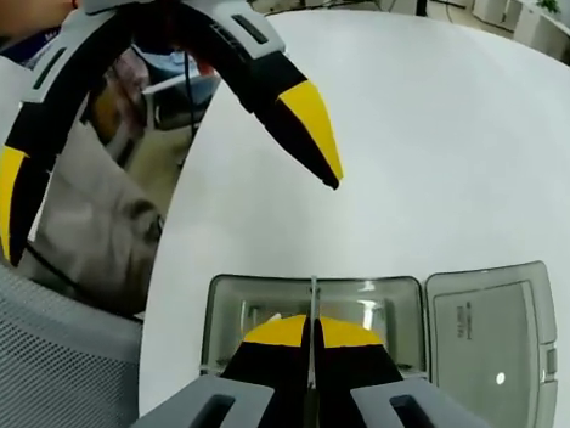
Q1. depth from camera for the point at x=130, y=247
A1. 25.6 cm.

Q2. distance camera the tray at pixel x=241, y=308
A2. 17.2 cm.

Q3. I want the one farther from the camera, the point at x=300, y=268 or the point at x=460, y=148.
A3. The point at x=460, y=148.

Q4. Find the real distance, not the image one, between the point at x=207, y=219 and the tray at pixel x=241, y=308.
A4. 8.3 cm.

Q5. Estimate the distance between the camera and the point at x=450, y=286.
A5. 12.7 cm.

Q6. What's the spatial distance between the point at x=497, y=337 and the point at x=223, y=185?
A6. 25.2 cm.

